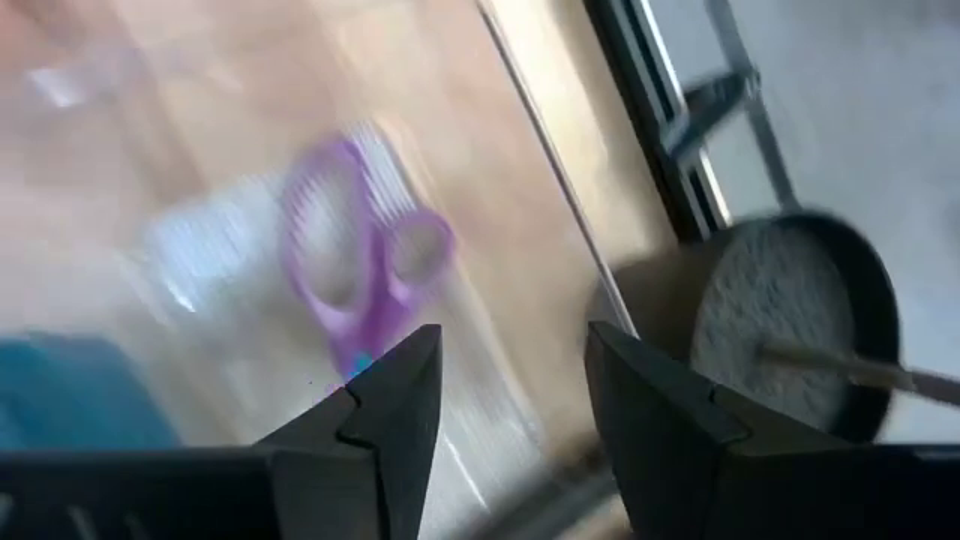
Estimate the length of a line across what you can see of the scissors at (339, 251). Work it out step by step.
Physical size ~ 7.9 cm
Endpoints: (282, 201), (413, 315)
Size in the image = sqrt((413 - 282)**2 + (315 - 201)**2) = 174 px
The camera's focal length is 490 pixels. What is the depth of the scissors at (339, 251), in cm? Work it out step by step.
Depth = focal length * physical size / size in the image = 490 * 7.9 / 174 = 22.2 cm
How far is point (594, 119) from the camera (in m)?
0.276
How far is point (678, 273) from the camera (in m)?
0.196
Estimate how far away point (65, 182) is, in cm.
19.3
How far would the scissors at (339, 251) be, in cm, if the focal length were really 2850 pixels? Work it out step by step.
Depth = focal length * physical size / size in the image = 2850 * 7.9 / 174 = 129.4 cm
